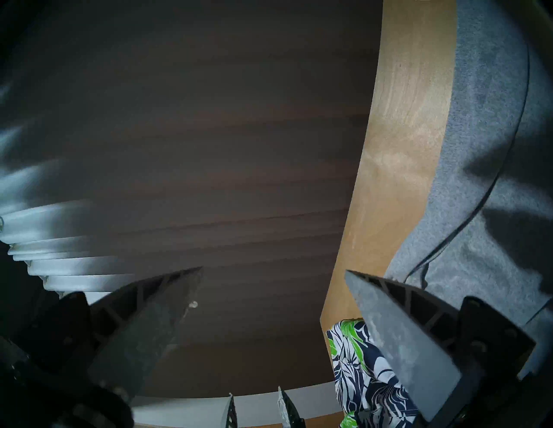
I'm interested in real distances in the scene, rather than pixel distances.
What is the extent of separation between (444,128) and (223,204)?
907 mm

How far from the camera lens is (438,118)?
161 millimetres

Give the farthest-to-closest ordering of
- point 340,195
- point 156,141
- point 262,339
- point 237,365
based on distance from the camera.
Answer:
1. point 262,339
2. point 237,365
3. point 340,195
4. point 156,141

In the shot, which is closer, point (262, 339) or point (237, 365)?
point (237, 365)

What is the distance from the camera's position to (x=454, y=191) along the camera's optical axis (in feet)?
0.428

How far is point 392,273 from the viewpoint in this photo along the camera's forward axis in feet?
0.621

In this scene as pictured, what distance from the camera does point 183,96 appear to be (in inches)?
26.00

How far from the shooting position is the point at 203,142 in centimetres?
78.1

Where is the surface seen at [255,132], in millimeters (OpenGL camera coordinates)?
(-66, 301, -775)

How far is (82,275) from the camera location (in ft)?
4.073

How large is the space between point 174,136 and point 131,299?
0.814 meters

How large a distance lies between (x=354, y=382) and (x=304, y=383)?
203.9cm

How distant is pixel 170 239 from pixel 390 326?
1.181 metres

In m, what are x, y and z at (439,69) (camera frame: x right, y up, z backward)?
(0.141, 0.122, -0.143)

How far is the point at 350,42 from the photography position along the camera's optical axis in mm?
597

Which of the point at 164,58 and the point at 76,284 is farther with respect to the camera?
the point at 76,284

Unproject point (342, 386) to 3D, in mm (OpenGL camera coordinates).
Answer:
(178, -451, -477)

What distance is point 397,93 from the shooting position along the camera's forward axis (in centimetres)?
20.6

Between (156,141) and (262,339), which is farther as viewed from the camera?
(262,339)

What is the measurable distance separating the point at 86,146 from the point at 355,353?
1.102 metres

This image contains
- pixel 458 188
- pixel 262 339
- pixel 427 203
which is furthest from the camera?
pixel 262 339

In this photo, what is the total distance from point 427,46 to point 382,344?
0.233 meters

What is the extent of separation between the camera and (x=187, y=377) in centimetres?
196.4
